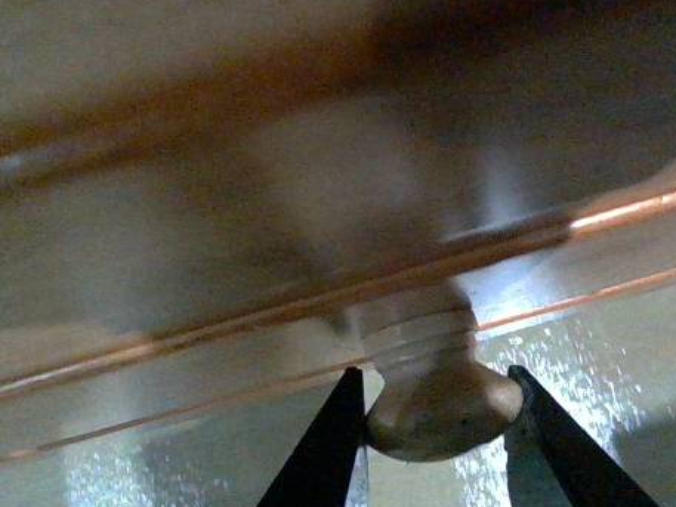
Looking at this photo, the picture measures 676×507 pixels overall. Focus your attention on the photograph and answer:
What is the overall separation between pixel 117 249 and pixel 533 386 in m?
0.063

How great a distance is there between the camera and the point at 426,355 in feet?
0.285

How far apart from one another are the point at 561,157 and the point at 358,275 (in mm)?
29

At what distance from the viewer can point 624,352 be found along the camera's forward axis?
404 mm

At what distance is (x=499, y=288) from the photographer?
92mm

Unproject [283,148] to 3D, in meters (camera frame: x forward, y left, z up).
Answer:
(0.055, 0.005, 0.010)

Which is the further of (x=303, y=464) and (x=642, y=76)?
(x=303, y=464)

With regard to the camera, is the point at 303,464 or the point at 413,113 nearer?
the point at 413,113

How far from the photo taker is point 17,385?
0.288ft

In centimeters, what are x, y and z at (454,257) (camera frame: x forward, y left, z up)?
(7.6, -1.5, -0.1)

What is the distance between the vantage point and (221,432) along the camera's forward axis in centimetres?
44.8

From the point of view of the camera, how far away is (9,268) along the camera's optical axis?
0.064 meters

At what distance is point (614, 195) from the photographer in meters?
0.066

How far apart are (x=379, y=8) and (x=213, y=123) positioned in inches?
0.65

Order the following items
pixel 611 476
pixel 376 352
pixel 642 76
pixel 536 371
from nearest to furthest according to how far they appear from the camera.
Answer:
pixel 642 76 → pixel 611 476 → pixel 376 352 → pixel 536 371

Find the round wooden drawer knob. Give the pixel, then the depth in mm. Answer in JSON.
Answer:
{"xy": [441, 413], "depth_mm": 83}

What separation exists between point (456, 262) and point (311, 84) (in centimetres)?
3.7

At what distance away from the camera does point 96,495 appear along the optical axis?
1.487 ft
